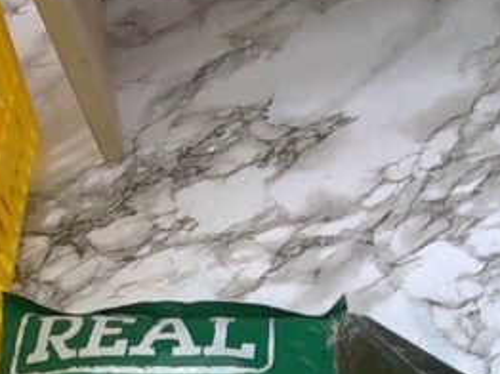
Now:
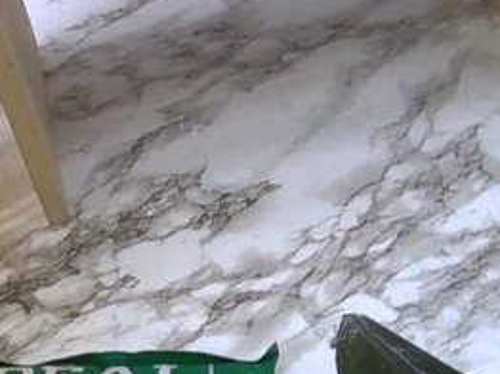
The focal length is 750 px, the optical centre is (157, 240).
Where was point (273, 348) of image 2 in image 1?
[341, 300]
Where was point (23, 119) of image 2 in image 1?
[72, 49]
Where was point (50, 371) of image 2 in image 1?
[100, 321]
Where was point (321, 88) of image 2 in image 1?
[405, 8]
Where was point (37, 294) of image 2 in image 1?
[90, 236]
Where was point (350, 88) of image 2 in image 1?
[438, 7]
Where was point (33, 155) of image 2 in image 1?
[84, 88]
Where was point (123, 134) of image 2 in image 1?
[184, 62]
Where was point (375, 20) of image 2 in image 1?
out of view
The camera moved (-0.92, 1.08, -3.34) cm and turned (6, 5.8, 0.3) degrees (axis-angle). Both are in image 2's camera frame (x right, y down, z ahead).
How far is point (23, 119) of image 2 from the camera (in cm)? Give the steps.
In image 1: (72, 49)
Lens distortion: small
Without the rotation = (72, 49) rotated by (-6, -5.8, -0.3) degrees = (-4, 129)
Shift in x = -4 - 23 = -27 px
Pixels from centre = -4 - 157 = -161 px
Depth = (focal length · move right - pixels from centre · move ahead) / shift = (750 · (-0.92) - (-161) · (-3.34)) / (-27) = (-690 - 537.74) / (-27) = -1227.74 / (-27) = 45.5 cm
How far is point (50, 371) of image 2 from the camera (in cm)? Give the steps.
In image 1: (100, 321)
Lens distortion: small
Without the rotation = (100, 321) rotated by (-6, -5.8, -0.3) degrees = (22, 404)
Shift in y = 404 - 371 = 33 px
Pixels from centre = 404 - 240 = 164 px
Depth = (focal length · move down - pixels from centre · move ahead) / shift = (750 · 1.08 - 164 · (-3.34)) / 33 = (810 - (-547.76)) / 33 = 1357.76 / 33 = 41.1 cm
